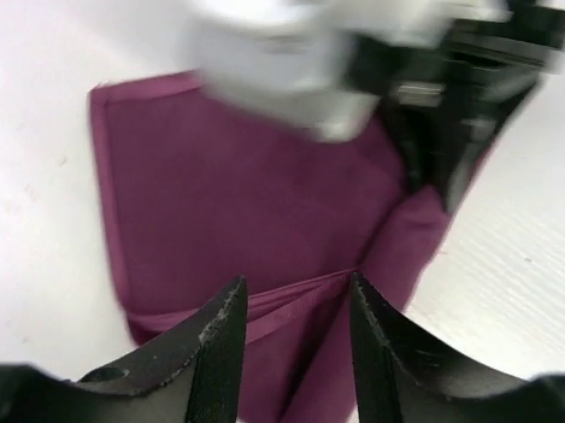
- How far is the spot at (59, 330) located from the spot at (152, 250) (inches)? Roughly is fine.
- 2 inches
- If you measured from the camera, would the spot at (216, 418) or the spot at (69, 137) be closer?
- the spot at (216, 418)
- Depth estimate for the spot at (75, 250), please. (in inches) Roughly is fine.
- 10 inches
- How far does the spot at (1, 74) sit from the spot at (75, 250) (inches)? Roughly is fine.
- 5 inches
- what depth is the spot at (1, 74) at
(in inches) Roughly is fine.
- 12 inches
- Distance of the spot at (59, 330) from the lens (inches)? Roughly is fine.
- 9 inches
